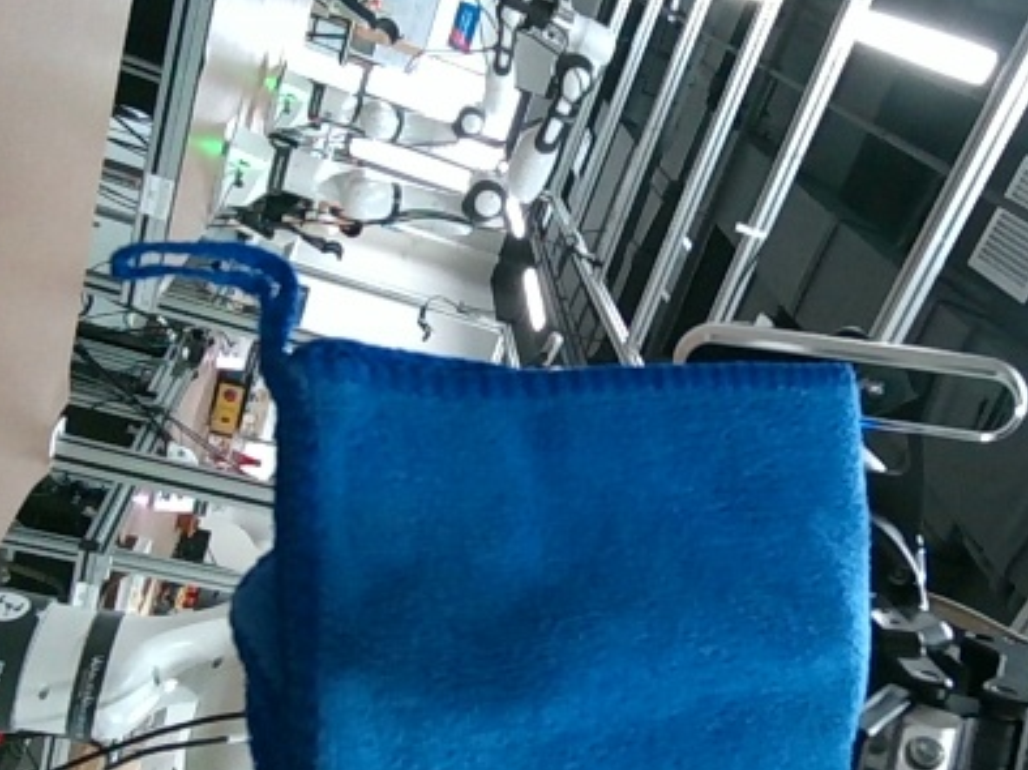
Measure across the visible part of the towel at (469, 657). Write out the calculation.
True span ≈ 11.4 cm
Endpoints: (245, 667), (868, 640)
Span in pixels = √((868 − 245)² + (667 − 640)²) = 624 px
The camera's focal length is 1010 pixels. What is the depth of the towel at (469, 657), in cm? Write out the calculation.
Depth = focal length × true span ÷ span in pixels = 1010 × 11.4 ÷ 624 = 18.5 cm
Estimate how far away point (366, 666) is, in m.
0.156
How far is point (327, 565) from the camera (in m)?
0.155
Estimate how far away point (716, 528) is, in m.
0.188
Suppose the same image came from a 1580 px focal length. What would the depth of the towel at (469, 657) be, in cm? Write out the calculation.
Depth = focal length × true span ÷ span in pixels = 1580 × 11.4 ÷ 624 = 28.9 cm
